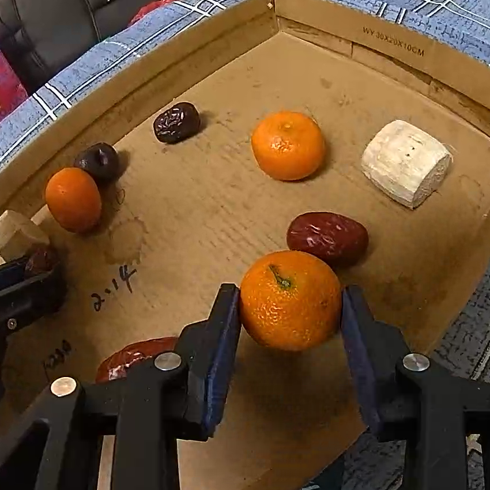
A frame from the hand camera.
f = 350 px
(1) If you swept your gaze across the photo from one side edge to the other, which edge, right or left, should you start from to reach the dark date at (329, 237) as late as possible?
Solution: left
(2) Cutting the print down the middle and keeping only the right piece, would you still have most of the dark date?
Solution: yes
